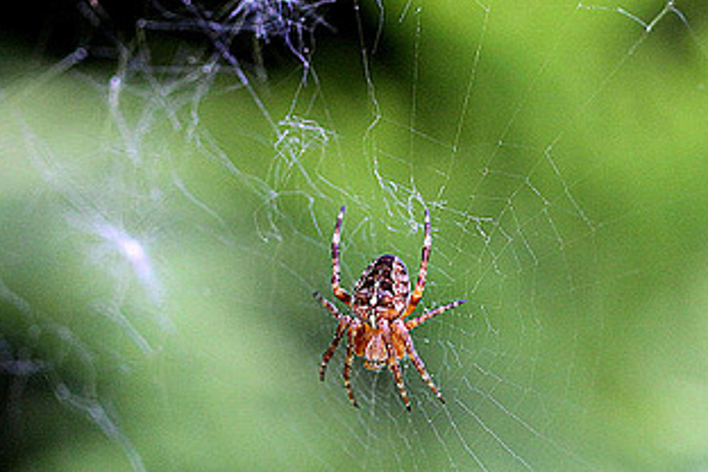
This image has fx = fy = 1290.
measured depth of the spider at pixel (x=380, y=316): 13.6 centimeters.
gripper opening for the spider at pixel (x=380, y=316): 1.6 centimeters.
